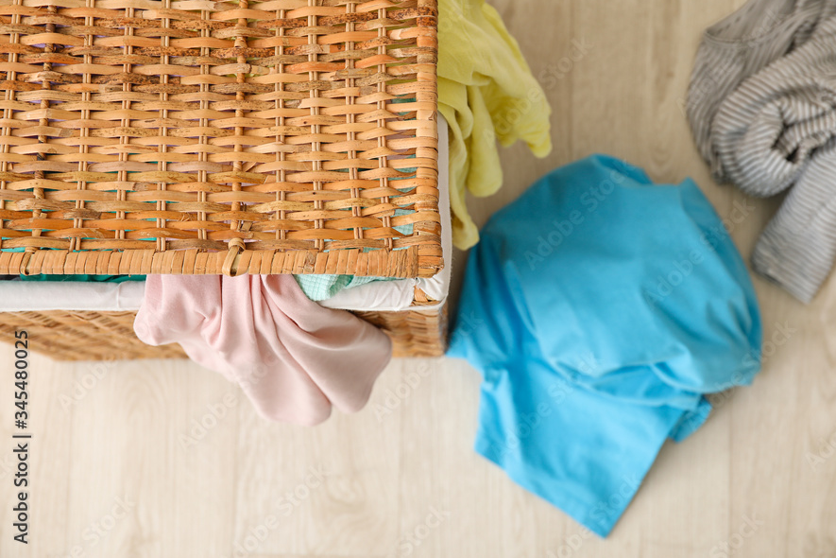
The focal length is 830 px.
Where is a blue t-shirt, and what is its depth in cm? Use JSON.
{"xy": [601, 331], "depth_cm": 93.6}
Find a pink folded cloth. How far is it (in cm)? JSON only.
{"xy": [266, 341], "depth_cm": 69.2}
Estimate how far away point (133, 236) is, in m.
0.583
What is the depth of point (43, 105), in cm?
59.8
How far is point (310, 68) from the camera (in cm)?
61.0
